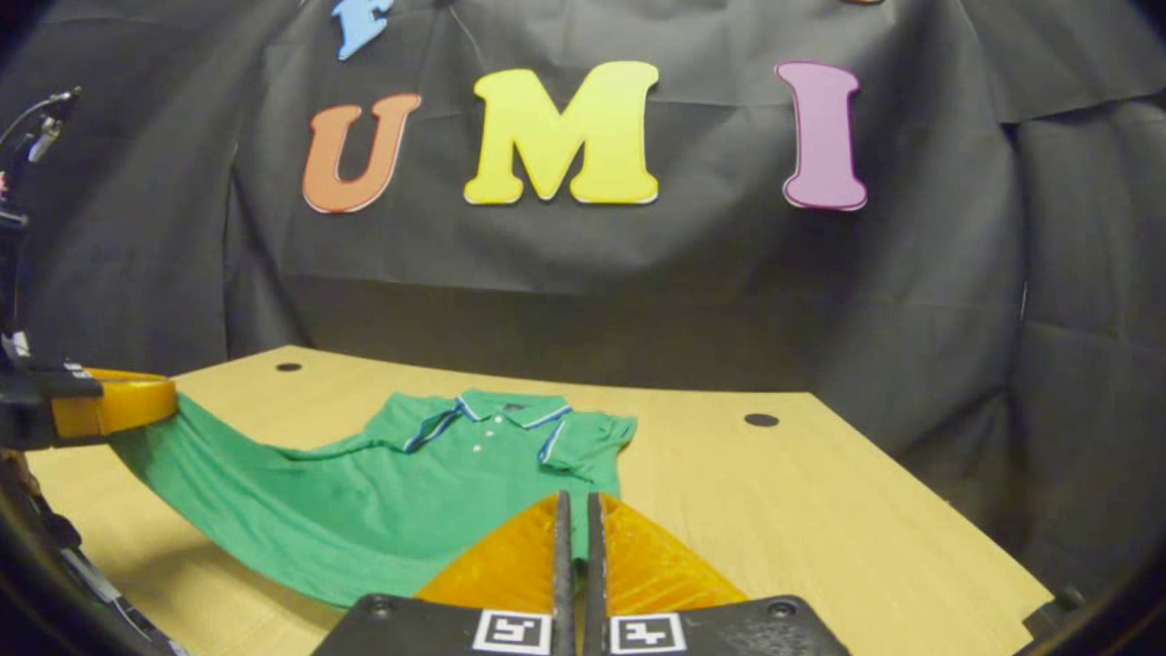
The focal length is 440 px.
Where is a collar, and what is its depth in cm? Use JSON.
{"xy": [532, 411], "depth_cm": 60.9}
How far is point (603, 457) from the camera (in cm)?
47.2
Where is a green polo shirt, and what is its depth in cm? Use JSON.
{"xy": [349, 516], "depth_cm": 31.0}
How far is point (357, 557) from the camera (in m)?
0.255
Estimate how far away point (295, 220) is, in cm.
84.4
